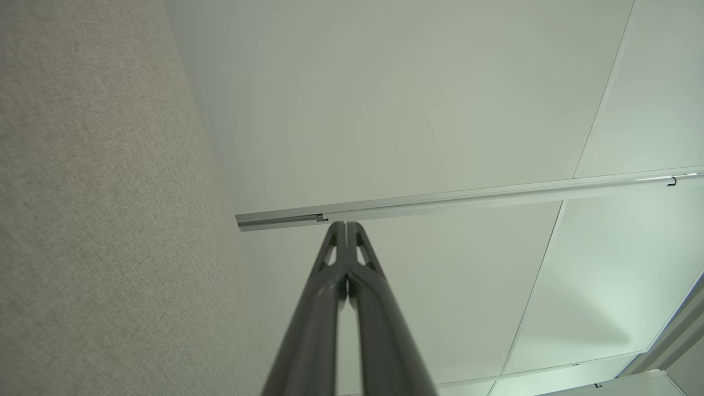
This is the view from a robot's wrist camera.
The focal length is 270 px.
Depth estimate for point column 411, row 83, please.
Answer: 24.3 inches
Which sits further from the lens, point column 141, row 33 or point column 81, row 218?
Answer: point column 141, row 33
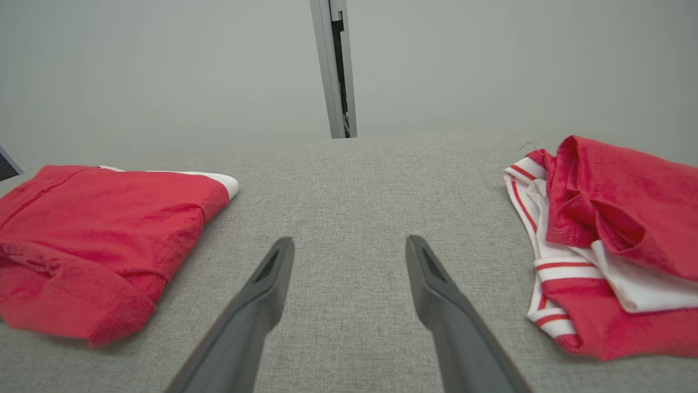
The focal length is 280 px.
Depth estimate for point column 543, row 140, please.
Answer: 13.5 inches
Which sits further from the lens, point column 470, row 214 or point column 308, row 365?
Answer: point column 470, row 214
